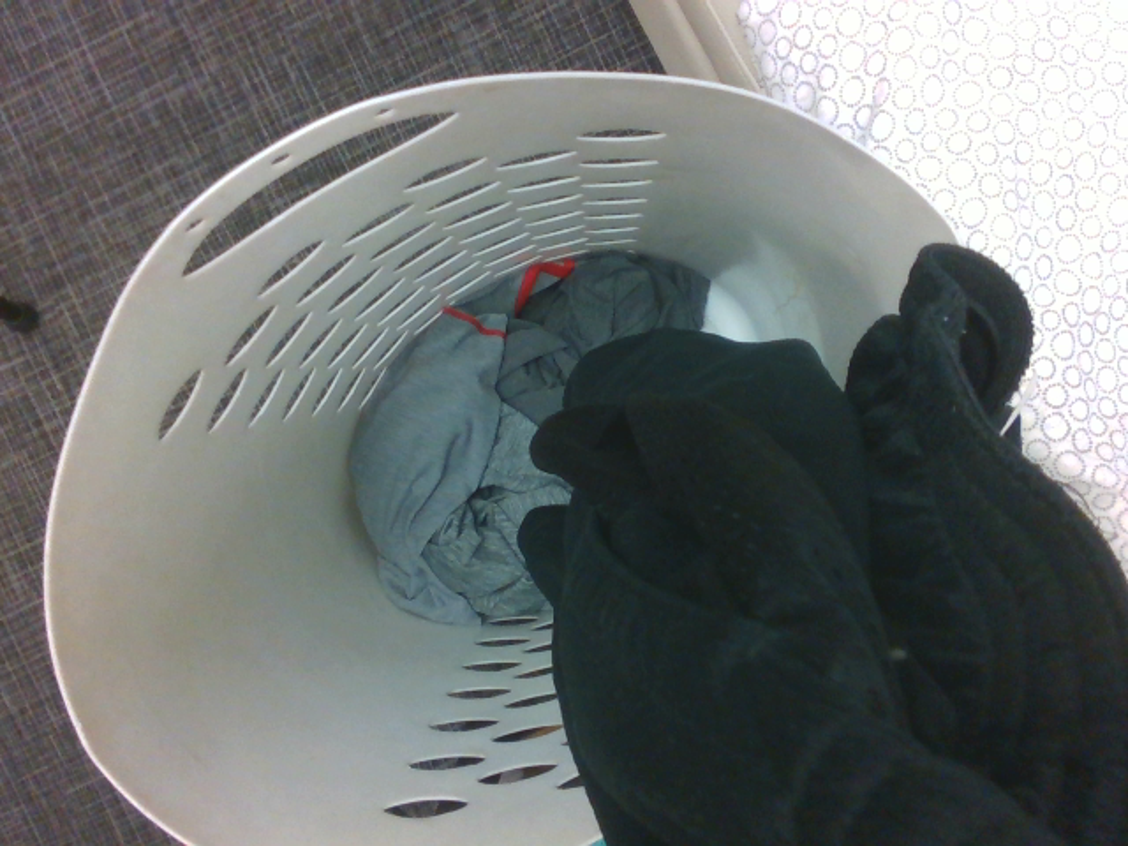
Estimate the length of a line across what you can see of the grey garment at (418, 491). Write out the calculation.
True span ≈ 25.8 cm
Edges: (406, 609), (437, 322)
Apparent span = √((437 - 406)² + (609 - 322)²) = 289 px
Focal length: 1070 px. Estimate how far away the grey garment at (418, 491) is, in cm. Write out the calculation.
Distance = focal length × true span / apparent span = 1070 × 25.8 / 289 = 95.5 cm
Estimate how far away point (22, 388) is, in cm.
114.7
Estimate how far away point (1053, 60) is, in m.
0.631
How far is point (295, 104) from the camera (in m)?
1.101
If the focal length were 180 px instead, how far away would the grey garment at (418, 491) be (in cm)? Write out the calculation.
Distance = focal length × true span / apparent span = 180 × 25.8 / 289 = 16.1 cm
